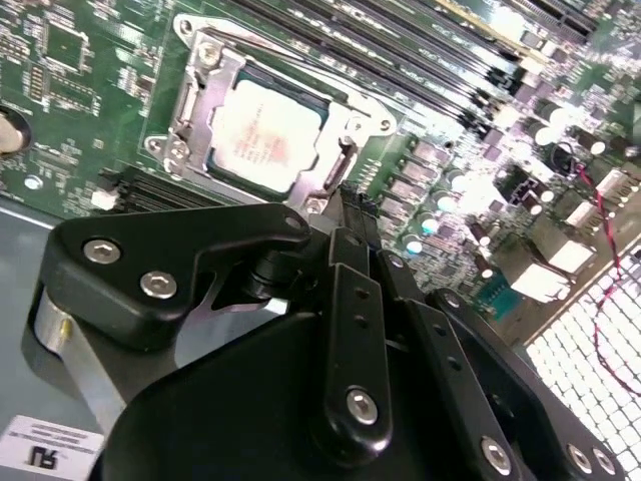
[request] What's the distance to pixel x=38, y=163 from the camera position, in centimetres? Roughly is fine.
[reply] 20 cm
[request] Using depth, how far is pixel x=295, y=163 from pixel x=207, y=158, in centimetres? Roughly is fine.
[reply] 4 cm
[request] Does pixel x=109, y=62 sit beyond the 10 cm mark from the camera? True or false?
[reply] true
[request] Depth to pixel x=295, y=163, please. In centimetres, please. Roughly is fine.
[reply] 19 cm
